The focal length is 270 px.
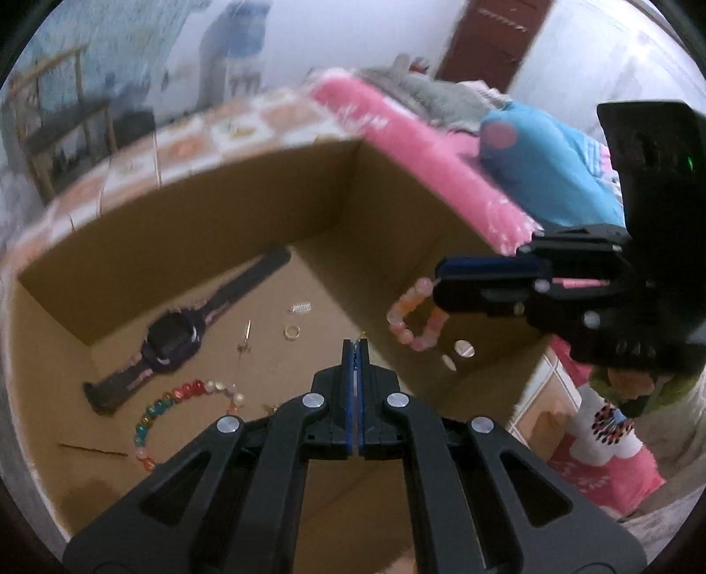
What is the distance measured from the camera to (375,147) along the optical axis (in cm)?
20.5

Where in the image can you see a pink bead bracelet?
(414,318)

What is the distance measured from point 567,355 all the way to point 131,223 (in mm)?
492

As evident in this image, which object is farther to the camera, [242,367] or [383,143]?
[383,143]

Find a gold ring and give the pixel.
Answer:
(291, 332)

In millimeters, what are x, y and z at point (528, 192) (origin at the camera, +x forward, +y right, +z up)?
(403, 320, 164)

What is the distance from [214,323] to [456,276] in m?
0.185

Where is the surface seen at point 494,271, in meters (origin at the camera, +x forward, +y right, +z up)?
(0.108, 0.061, 0.005)

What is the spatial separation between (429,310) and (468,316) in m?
0.041

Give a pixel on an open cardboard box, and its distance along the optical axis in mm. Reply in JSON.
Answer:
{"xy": [132, 247], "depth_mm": 136}

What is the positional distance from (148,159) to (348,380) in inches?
16.97

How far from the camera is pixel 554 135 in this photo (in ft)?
1.134

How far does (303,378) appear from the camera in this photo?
7.79 inches

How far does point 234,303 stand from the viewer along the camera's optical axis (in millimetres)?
214

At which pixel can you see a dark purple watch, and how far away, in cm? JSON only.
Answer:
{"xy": [172, 344], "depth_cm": 16.6}

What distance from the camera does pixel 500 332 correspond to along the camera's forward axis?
0.189m

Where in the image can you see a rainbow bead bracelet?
[176, 397]

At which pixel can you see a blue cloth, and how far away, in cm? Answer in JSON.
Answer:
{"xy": [551, 172], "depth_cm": 35.6}

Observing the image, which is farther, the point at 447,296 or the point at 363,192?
the point at 363,192

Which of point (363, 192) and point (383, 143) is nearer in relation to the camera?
point (363, 192)

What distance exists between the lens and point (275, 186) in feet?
0.634

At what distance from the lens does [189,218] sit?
0.160 m

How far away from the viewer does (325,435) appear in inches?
2.69
